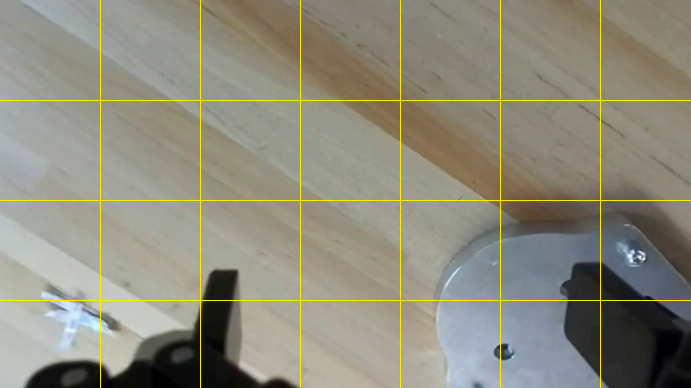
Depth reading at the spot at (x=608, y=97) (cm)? about 41.2 centimetres
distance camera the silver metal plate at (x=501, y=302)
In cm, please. about 45.3 centimetres
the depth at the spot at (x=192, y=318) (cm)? about 50.3 centimetres
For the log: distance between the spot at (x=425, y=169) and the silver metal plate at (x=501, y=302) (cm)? about 11.2 centimetres
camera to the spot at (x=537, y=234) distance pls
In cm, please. about 43.4 centimetres
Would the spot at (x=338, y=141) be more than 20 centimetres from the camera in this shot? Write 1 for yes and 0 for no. 1
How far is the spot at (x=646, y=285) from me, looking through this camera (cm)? about 43.9 centimetres
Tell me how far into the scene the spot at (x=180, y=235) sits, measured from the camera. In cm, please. about 47.6 centimetres
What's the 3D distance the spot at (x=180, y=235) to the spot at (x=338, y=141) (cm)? about 14.8 centimetres
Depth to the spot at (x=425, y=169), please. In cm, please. about 43.9 centimetres
